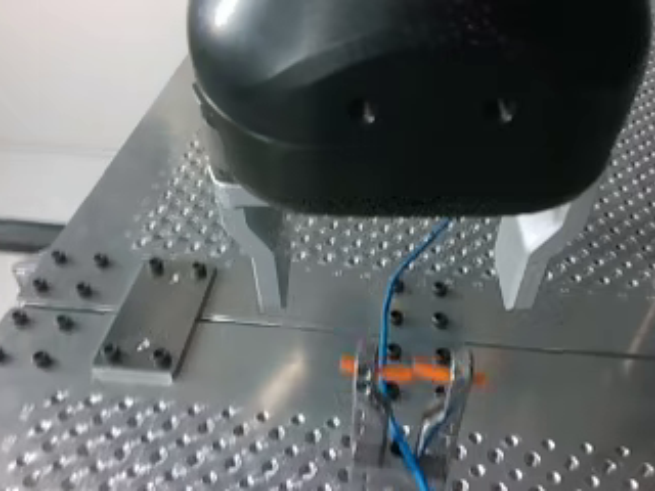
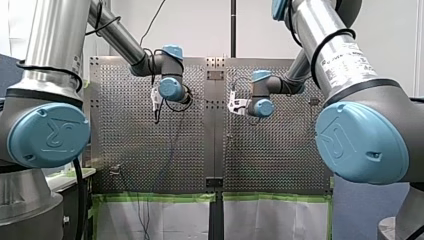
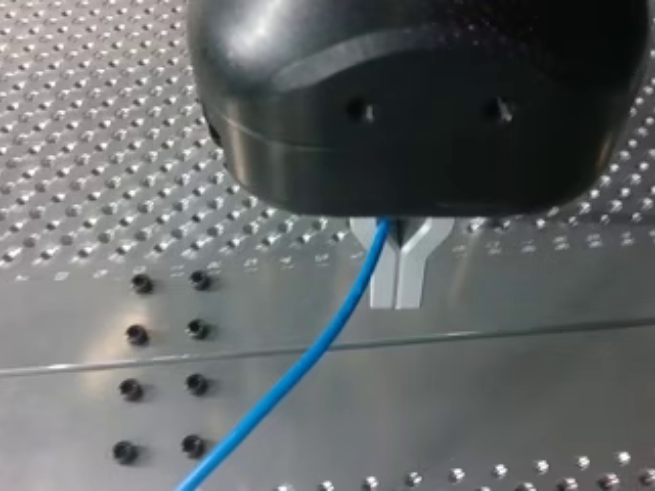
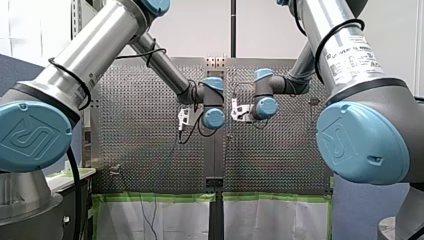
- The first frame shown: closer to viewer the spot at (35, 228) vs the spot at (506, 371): The spot at (506, 371).
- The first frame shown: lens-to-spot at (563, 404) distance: 35.9 cm.
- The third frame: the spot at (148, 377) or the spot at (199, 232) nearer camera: The spot at (148, 377).
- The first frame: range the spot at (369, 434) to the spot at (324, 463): 15.2 cm.
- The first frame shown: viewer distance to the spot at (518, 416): 35.2 cm.
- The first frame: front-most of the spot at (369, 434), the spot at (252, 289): The spot at (369, 434).
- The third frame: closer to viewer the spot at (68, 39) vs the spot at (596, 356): The spot at (596, 356).
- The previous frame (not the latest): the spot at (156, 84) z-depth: 43.1 cm.
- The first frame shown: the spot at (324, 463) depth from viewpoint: 33.0 cm.
